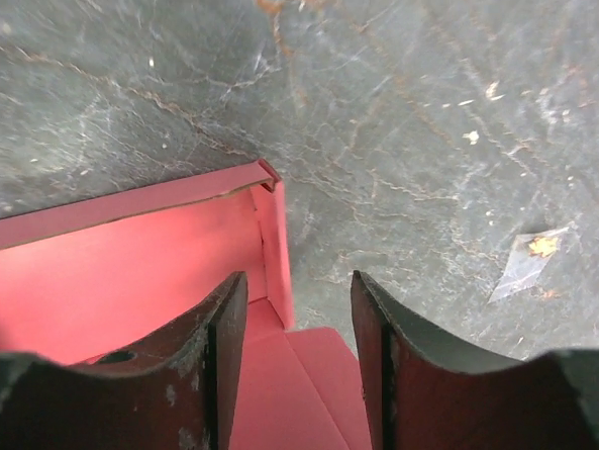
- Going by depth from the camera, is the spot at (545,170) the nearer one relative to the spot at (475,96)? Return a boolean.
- False
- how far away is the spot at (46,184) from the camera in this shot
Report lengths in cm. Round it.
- 14 centimetres.
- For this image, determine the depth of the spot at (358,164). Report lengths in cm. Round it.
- 19 centimetres.
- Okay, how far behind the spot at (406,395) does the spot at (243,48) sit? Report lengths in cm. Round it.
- 7 centimetres.
